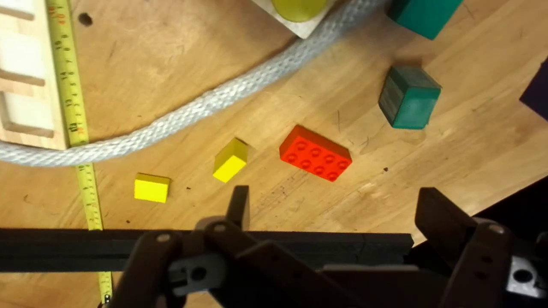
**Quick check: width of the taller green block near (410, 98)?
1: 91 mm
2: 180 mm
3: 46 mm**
3

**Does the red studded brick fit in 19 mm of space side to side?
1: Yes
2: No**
2

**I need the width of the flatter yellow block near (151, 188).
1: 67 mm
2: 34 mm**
2

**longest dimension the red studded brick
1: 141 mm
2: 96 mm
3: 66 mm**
3

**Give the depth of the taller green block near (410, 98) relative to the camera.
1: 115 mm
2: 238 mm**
2

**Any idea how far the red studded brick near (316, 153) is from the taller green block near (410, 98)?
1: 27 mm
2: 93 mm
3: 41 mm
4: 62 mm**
2

